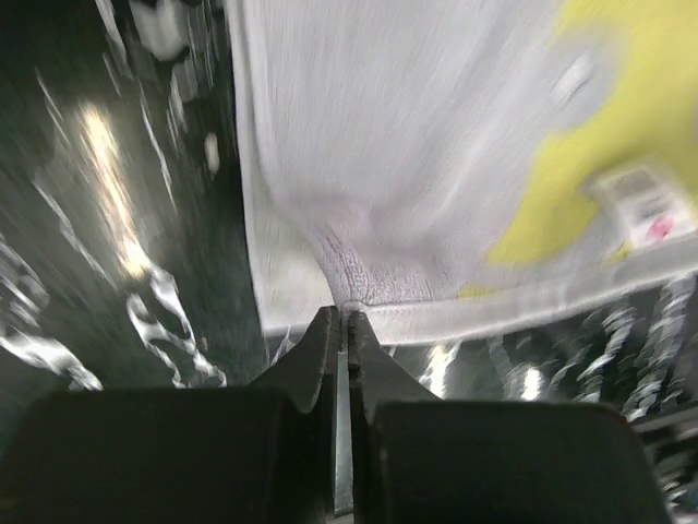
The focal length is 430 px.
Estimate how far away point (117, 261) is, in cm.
18.8
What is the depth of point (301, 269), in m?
0.21
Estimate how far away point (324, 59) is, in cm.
17.4
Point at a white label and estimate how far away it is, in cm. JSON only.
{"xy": [650, 206], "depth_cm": 23.2}
